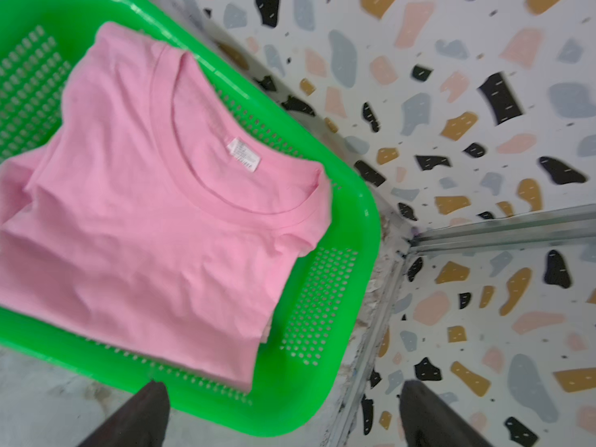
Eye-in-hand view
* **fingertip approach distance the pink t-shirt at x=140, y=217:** 17 centimetres.
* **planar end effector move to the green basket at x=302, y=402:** 1 centimetre right, 16 centimetres down.
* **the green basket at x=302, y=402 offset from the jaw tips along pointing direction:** 11 centimetres.
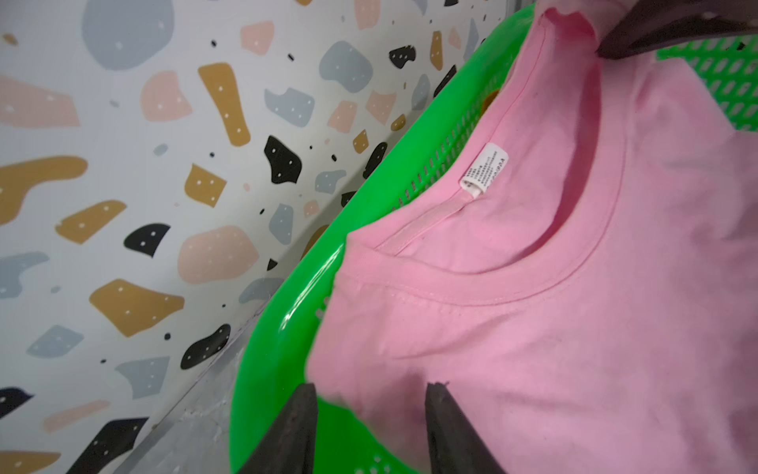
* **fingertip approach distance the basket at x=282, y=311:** 4 centimetres.
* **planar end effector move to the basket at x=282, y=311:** 4 centimetres left, 0 centimetres up.
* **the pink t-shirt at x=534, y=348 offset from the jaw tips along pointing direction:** 2 centimetres.
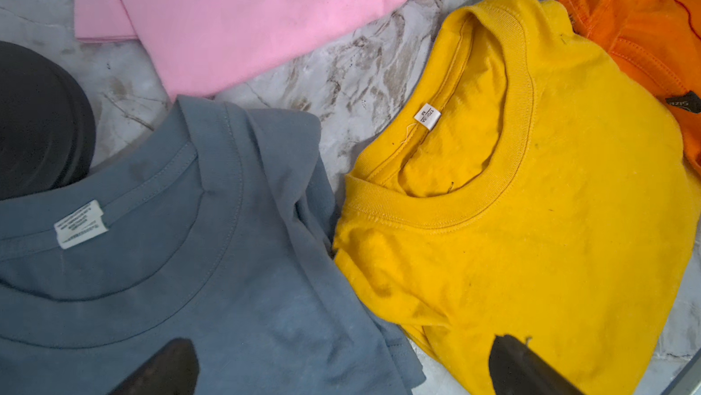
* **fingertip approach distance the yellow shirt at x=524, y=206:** 12 centimetres.
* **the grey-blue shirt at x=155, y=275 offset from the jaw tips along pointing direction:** 7 centimetres.
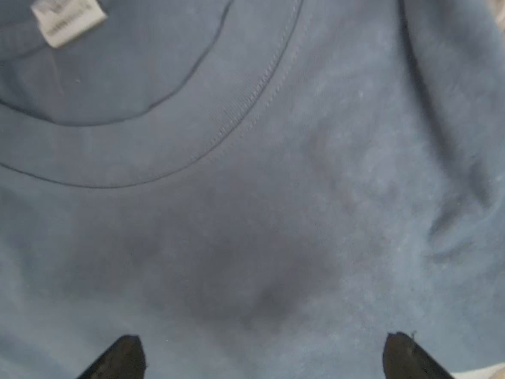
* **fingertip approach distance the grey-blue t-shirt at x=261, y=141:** 5 centimetres.
